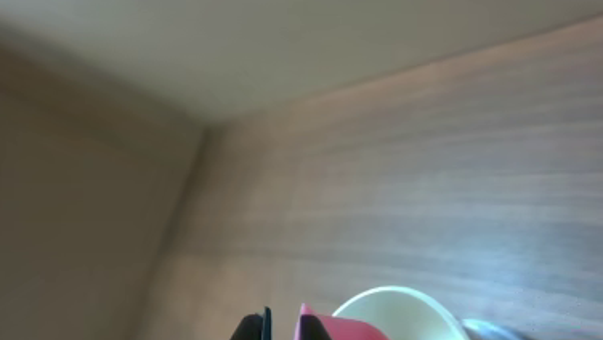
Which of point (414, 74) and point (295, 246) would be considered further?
point (295, 246)

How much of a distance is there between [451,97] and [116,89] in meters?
0.70

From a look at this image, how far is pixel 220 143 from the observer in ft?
3.29

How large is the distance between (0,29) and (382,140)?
733 mm

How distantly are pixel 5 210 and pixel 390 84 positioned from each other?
71.7 centimetres

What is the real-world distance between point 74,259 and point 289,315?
0.54 m

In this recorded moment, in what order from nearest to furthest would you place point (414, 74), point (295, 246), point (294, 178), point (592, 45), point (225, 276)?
point (592, 45)
point (414, 74)
point (295, 246)
point (294, 178)
point (225, 276)

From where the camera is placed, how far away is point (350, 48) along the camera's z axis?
1.979ft

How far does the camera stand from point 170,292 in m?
0.92

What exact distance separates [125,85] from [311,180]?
51.5cm

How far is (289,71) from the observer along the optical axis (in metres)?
0.71

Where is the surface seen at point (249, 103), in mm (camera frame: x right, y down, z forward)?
(-90, -115, 886)

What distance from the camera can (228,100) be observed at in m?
0.91

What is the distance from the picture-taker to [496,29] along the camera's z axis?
48.4 cm

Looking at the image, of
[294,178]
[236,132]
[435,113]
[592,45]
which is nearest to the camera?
[592,45]

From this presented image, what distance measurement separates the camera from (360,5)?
51.6 cm

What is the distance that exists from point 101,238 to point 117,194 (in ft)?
0.28

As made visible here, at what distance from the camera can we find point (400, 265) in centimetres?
50.3

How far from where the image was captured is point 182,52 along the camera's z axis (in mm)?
766

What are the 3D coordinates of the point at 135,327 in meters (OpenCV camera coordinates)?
(-0.319, 0.302, 0.998)

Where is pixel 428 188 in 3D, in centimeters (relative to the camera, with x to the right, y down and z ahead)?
(12.3, 1.7, 50.8)

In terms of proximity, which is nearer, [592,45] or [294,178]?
[592,45]
